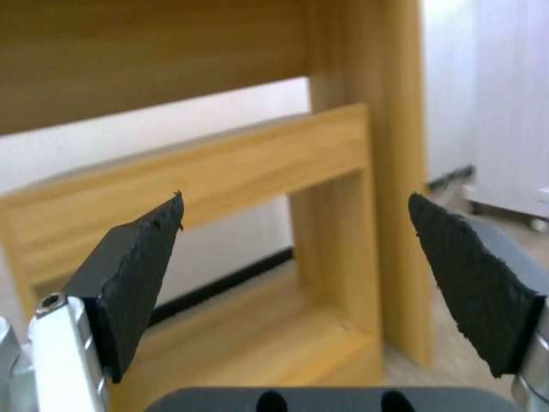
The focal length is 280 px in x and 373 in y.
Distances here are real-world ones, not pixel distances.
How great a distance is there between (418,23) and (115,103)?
0.65m

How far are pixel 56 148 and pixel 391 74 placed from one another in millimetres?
982

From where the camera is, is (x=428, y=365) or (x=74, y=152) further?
(x=74, y=152)

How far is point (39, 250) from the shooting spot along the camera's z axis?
0.38m

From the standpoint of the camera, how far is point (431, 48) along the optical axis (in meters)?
1.51

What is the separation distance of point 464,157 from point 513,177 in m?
0.71

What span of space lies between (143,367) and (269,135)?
58.5 centimetres

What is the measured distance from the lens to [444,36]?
1530 millimetres

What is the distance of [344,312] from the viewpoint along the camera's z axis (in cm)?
74.8

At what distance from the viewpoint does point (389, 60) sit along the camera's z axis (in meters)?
0.58

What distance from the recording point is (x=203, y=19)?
26.74 inches

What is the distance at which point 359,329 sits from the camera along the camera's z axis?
0.69 metres

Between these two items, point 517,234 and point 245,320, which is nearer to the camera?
point 245,320

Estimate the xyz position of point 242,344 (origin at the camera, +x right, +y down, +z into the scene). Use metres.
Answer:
(-0.089, 0.280, 0.741)

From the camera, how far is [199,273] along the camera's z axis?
3.682 feet

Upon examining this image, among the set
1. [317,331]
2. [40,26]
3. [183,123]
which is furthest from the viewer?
[183,123]

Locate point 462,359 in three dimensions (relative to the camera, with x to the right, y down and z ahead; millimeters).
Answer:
(467, 288, 682)

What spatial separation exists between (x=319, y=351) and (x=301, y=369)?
2.48 inches

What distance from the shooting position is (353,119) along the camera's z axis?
546mm

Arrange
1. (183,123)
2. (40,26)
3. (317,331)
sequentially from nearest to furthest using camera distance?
(40,26) < (317,331) < (183,123)

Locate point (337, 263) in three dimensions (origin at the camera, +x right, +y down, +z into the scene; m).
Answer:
(0.164, 0.115, 0.730)

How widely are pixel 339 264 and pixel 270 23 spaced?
522 millimetres

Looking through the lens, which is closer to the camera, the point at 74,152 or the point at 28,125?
the point at 28,125
